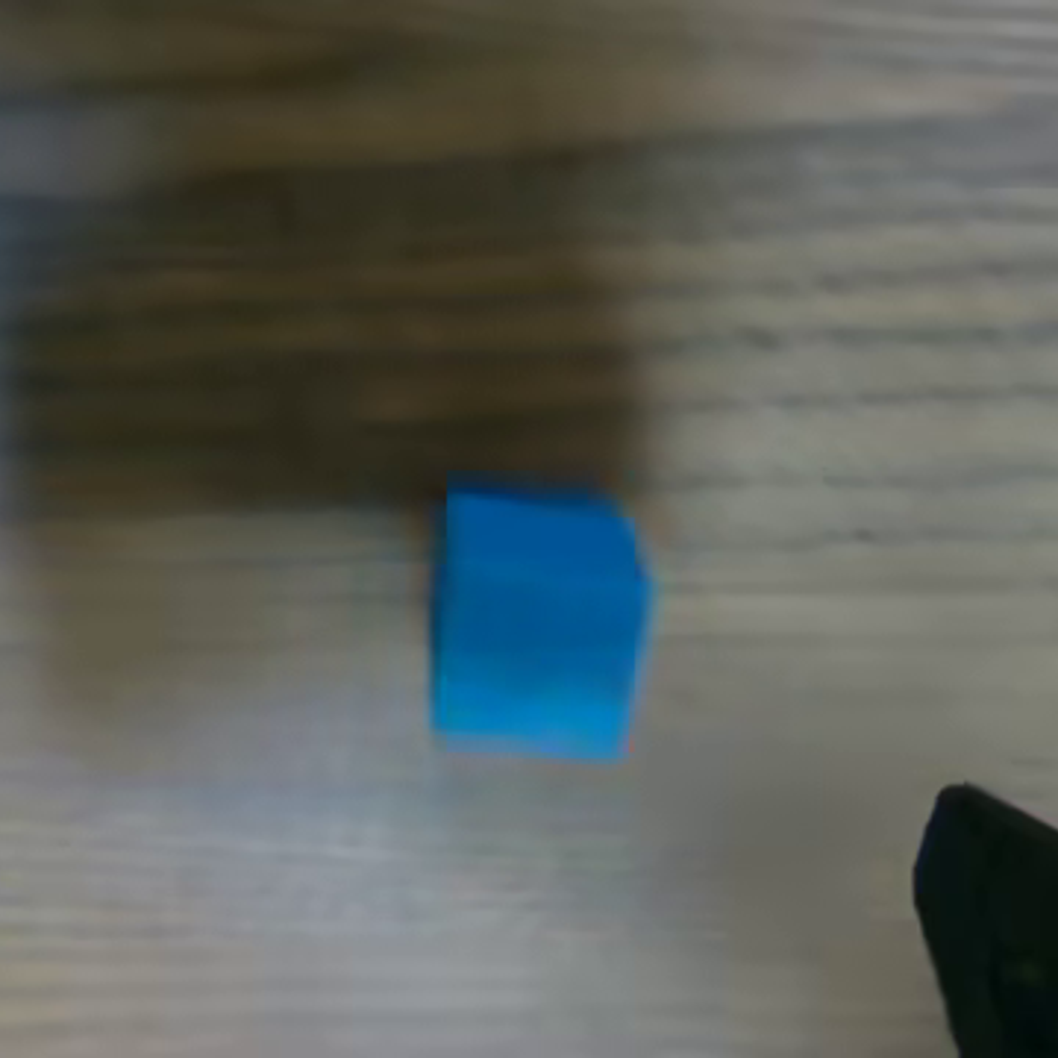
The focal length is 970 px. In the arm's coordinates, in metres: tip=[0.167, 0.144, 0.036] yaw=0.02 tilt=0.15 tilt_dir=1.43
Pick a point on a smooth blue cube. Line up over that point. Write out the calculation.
Smooth blue cube: at (536, 621)
Spot straight below the gripper: (442, 693)
Offset right in the picture ≈ 0.012 m
Offset up in the picture ≈ 0.011 m
Picture right, in the arm's axes = (cos(yaw), sin(yaw)) = (cos(0.02), sin(0.02)) = (1.000, 0.020)
Picture up, in the arm's axes = (-sin(yaw), cos(yaw)) = (-0.020, 1.000)
Move = offset right × picture right + offset up × picture up = 0.012 × (1.000, 0.020) + 0.011 × (-0.020, 1.000) = (0.012, 0.011) m
Goal = tip + move = (0.167, 0.144) + (0.012, 0.011) = (0.179, 0.155) m
Length of the move = √(0.012² + 0.011²) = 0.016 m
Lined up before the move (within 0.02 m)? 0.016 < 0.02, so yes
